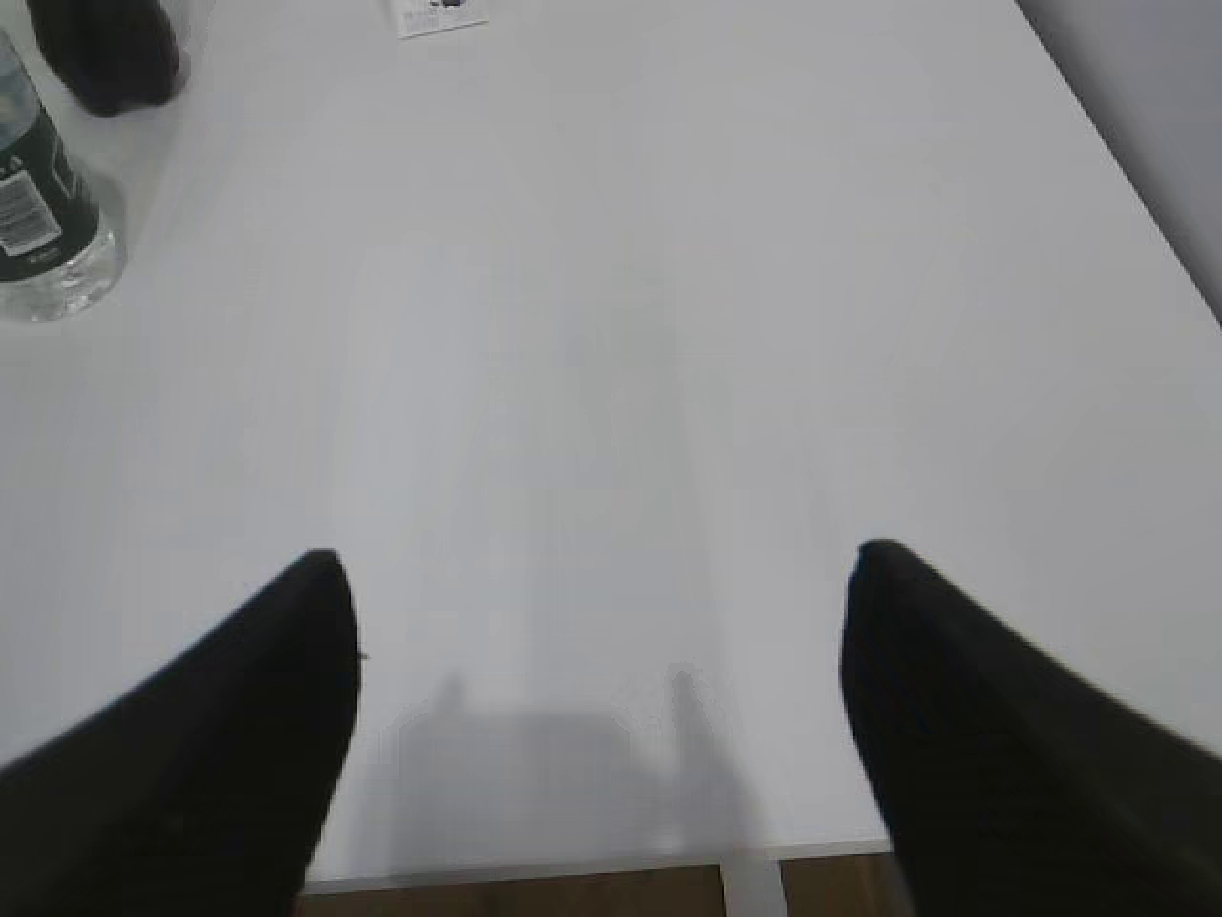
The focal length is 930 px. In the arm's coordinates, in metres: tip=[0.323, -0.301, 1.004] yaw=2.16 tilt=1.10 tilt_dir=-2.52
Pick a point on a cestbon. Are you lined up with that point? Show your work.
Cestbon: at (44, 213)
Going straight down, the gripper lands at: (641, 909)
Offset right in the image ≈ -0.198 m
Offset up in the image ≈ 0.214 m
Image right, in the arm's axes = (cos(yaw), sin(yaw)) = (cos(2.16), sin(2.16)) = (-0.556, 0.831)
Image up, in the arm's axes = (-sin(yaw), cos(yaw)) = (-0.831, -0.556)
Move = offset right · image right + offset up · image up = -0.198 · (-0.556, 0.831) + 0.214 · (-0.831, -0.556) = (-0.068, -0.284) m
Goal = tip + move = (0.323, -0.301) + (-0.068, -0.284) = (0.255, -0.585) m
Distance to move = √((-0.068)² + (-0.284)²) = 0.292 m
Lined up (within 0.02 m)? 0.292 ≥ 0.02, so no
